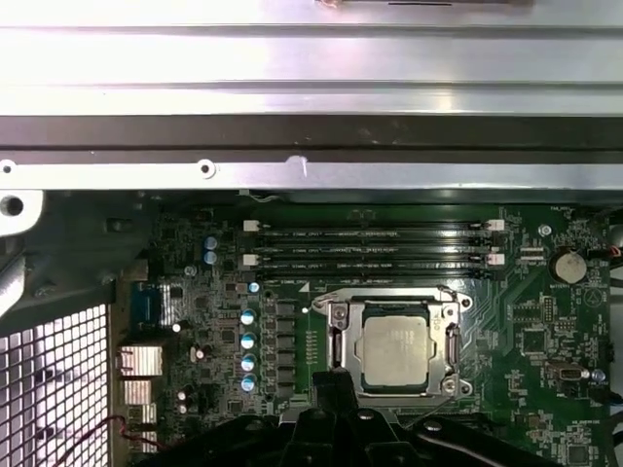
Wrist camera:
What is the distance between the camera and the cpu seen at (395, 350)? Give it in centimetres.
23.8 centimetres
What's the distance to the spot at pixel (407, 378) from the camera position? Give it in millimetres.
239 millimetres
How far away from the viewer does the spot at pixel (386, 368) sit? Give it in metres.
0.239 metres
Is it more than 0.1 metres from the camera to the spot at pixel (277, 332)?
yes
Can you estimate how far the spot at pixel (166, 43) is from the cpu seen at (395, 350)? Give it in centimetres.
25.7 centimetres
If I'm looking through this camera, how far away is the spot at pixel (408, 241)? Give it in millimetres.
245 millimetres
